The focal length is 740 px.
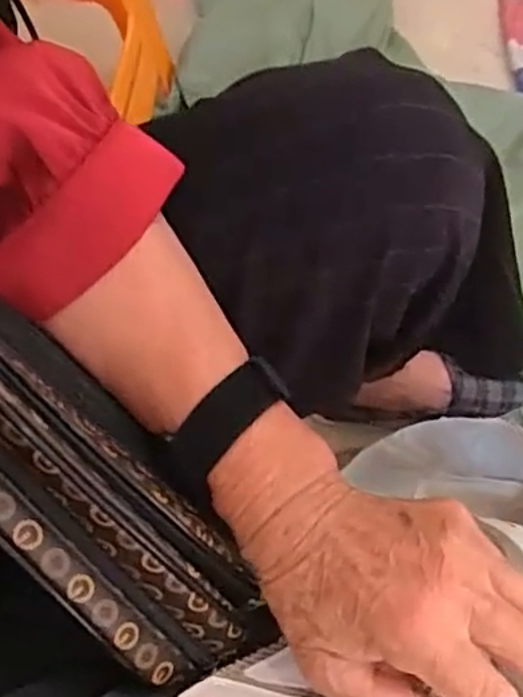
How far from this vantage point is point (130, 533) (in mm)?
272

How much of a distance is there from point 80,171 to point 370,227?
0.423ft

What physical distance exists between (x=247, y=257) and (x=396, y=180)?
0.257 feet

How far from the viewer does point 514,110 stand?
84.6 centimetres

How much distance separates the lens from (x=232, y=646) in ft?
1.01

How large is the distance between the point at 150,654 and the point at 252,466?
85 mm

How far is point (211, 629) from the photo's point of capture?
0.981 feet

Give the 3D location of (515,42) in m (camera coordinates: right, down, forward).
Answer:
(0.341, -0.400, 1.037)

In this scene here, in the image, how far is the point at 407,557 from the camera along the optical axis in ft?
0.91

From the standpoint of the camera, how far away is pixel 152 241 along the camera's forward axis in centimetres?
33.0

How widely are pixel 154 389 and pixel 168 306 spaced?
36 millimetres

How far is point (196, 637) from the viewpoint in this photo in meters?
0.30

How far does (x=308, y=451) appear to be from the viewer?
1.043 ft

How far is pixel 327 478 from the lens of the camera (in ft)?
1.02

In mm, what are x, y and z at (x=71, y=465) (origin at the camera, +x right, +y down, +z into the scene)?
(-67, 43, 262)

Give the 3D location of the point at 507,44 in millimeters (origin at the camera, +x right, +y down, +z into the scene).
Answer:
(328, -393, 1029)
